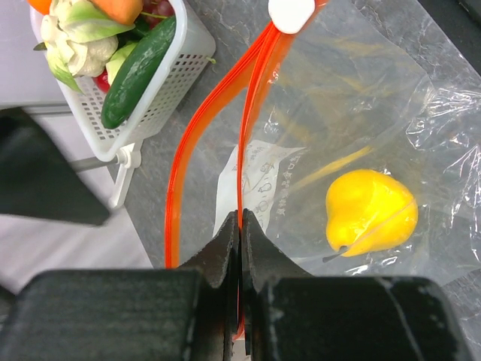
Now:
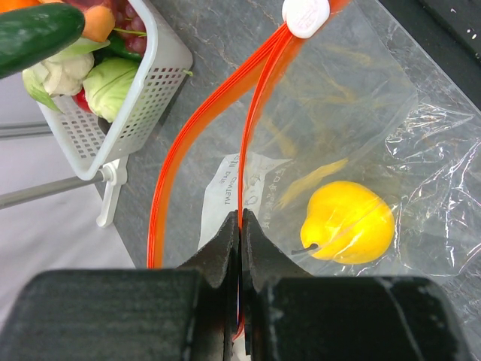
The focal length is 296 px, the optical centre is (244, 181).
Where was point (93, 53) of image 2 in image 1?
[118, 35]
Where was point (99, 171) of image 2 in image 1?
[116, 153]
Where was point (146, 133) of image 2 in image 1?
[164, 118]
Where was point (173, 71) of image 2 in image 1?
[197, 58]
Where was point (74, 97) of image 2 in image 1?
[94, 78]
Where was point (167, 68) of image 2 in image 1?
[191, 54]
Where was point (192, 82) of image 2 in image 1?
[213, 69]
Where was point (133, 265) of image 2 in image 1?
[143, 249]
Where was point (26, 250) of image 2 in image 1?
[40, 227]
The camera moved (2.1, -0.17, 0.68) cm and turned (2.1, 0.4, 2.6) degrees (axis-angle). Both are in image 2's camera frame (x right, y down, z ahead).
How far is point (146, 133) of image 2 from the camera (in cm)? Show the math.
Same point in image 1: (164, 118)
Lens distortion: small
Without the rotation = (164, 118) rotated by (-2.1, -0.4, -2.6) degrees = (160, 133)
Shift in x = 160 - 146 = 14 px
Pixels from centre = 160 - 244 = -84 px
Depth = (focal length * move right - pixels from centre * move ahead) / shift = (296 * 2.1 - (-84) * 0.68) / 14 = (621.6 - (-57.12)) / 14 = 678.72 / 14 = 48.5 cm
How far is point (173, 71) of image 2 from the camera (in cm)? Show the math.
Same point in image 1: (197, 58)
Lens distortion: small
Without the rotation = (197, 58) rotated by (-2.1, -0.4, -2.6) degrees = (190, 73)
Shift in x = 190 - 173 = 17 px
Pixels from centre = 190 - 244 = -54 px
Depth = (focal length * move right - pixels from centre * move ahead) / shift = (296 * 2.1 - (-54) * 0.68) / 17 = (621.6 - (-36.72)) / 17 = 658.32 / 17 = 38.7 cm
